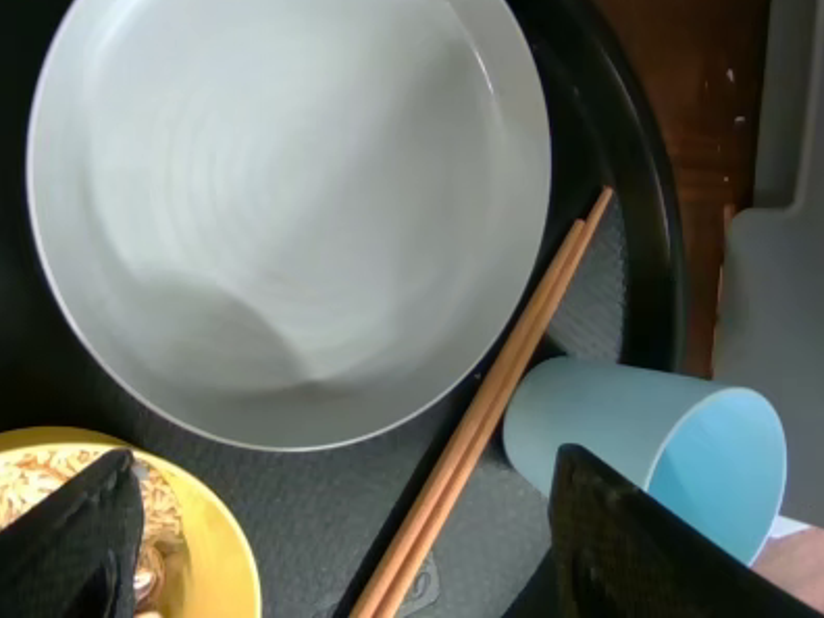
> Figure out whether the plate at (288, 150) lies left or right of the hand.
left
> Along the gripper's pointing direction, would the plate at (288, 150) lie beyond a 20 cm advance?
no
